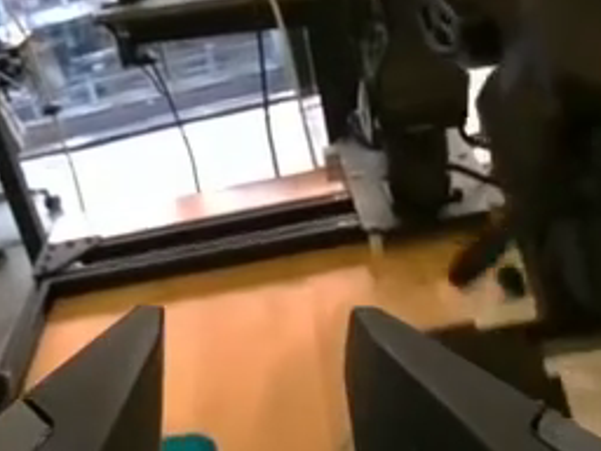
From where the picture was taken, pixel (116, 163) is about 3104 millimetres away.
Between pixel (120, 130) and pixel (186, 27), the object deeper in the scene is pixel (120, 130).
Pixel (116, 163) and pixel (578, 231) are 2947 millimetres apart.
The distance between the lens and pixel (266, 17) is 1075 millimetres.
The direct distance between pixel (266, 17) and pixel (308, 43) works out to 72 millimetres.
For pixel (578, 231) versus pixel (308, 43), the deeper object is pixel (308, 43).
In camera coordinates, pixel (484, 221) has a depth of 691 millimetres.
